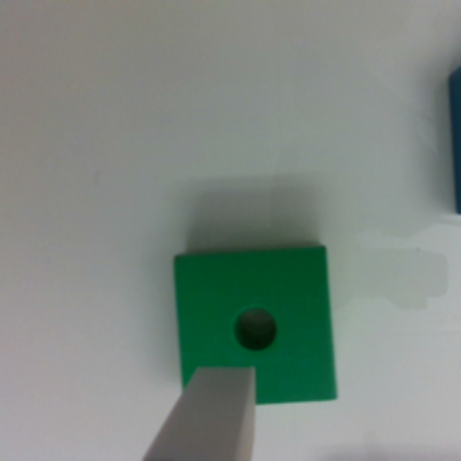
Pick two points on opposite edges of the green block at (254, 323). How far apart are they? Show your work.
Real span ≈ 5.8 cm
Edge pixels: (250, 252), (260, 402)
Span in the image = √((260 - 250)² + (402 - 252)²) = 150 px
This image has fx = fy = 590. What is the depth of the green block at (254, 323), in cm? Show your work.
Depth = focal length · real span / span in the image = 590 · 5.8 / 150 = 22.8 cm
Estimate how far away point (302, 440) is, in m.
0.257
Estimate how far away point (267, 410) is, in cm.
25.7
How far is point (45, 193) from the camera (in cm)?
25.4
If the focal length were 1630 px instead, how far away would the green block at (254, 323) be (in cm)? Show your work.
Depth = focal length · real span / span in the image = 1630 · 5.8 / 150 = 63.0 cm
